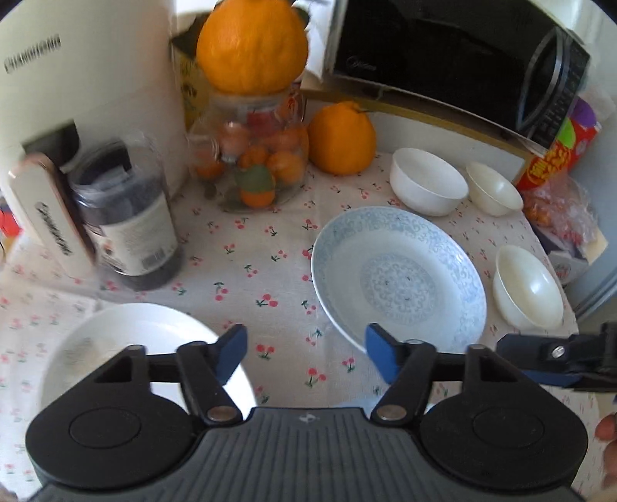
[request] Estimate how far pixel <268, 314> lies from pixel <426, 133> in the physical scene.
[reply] 39.8 centimetres.
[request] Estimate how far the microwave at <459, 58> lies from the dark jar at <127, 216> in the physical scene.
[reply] 43.3 centimetres.
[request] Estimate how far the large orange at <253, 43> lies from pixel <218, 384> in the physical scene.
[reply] 20.9 centimetres.
